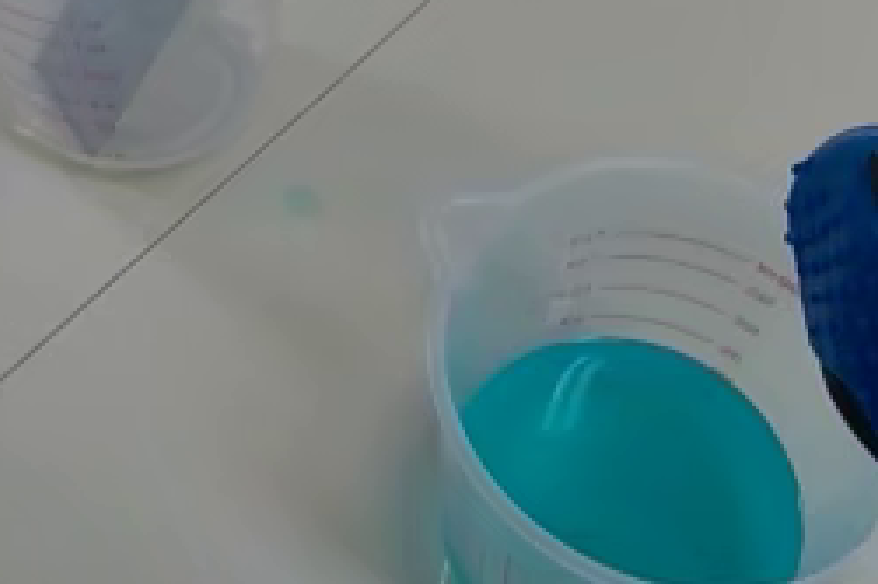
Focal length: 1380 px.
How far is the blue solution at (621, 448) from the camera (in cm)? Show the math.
True size ≈ 7.9 cm
Endpoints: (483, 379), (802, 539)
Apparent size = sqrt((802 - 483)^2 + (539 - 379)^2) = 357 px
Distance = focal length * true size / apparent size = 1380 * 7.9 / 357 = 30.5 cm
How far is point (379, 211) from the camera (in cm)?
37.9
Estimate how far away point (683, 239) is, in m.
0.292
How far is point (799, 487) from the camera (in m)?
0.303
